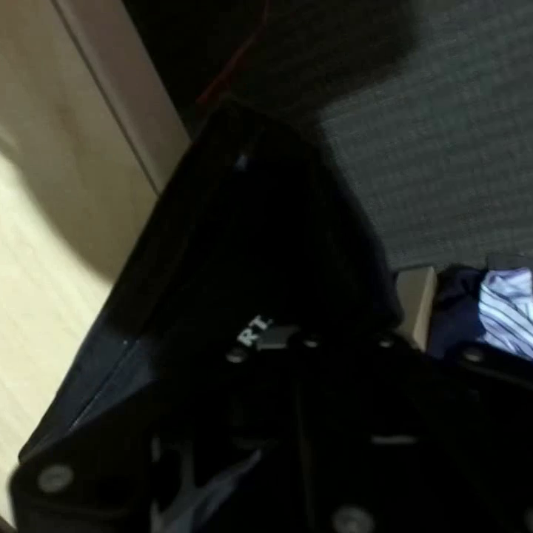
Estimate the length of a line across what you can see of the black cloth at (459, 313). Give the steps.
Actual span: about 7.3 cm
Edges: (432, 309), (478, 316)
Span in pixels = sqrt((478 - 432)^2 + (316 - 309)^2) = 47 px
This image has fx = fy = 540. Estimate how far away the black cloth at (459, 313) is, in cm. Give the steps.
Depth = focal length * actual span / span in pixels = 540 * 7.3 / 47 = 83.9 cm
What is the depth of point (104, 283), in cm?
20.4
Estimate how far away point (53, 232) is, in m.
0.201
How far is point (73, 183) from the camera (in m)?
0.183
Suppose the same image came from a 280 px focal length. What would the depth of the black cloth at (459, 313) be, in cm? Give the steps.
Depth = focal length * actual span / span in pixels = 280 * 7.3 / 47 = 43.5 cm
